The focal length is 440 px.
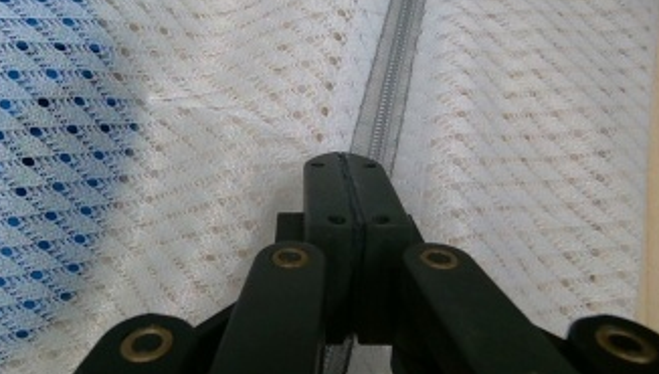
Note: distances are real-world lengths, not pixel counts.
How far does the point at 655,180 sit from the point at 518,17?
6.3 centimetres

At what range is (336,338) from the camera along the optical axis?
77 millimetres

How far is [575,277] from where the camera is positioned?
0.389 feet

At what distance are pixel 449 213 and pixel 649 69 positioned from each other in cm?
8.3

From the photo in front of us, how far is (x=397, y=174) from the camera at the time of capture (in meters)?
0.119

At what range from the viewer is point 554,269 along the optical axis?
11.8 cm

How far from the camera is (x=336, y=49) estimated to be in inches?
4.90

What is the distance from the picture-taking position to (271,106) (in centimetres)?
11.8

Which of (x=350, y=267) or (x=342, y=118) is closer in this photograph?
(x=350, y=267)

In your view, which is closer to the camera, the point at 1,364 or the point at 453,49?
the point at 1,364

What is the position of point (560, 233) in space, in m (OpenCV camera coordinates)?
(0.063, 0.013, 0.121)

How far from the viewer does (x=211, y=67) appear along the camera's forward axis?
12.1cm

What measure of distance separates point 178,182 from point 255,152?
0.021 meters

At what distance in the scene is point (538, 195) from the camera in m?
0.123

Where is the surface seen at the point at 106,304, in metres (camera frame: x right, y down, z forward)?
(-0.053, 0.028, 0.101)

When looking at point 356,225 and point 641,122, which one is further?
point 641,122

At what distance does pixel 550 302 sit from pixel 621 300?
2.0cm

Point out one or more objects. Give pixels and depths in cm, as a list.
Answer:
- grey zipper strip [395,61]: 12.9 cm
